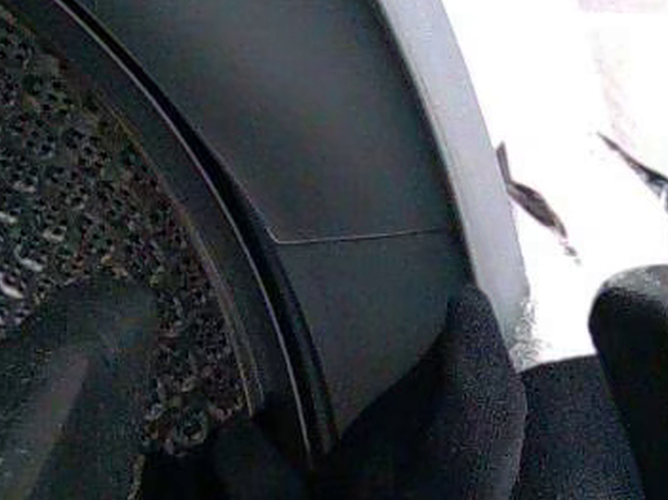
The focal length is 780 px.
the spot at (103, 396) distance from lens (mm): 76
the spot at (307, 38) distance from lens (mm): 162
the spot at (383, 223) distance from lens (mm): 184
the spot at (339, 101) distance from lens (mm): 170
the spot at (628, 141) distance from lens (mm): 318
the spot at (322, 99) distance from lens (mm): 171
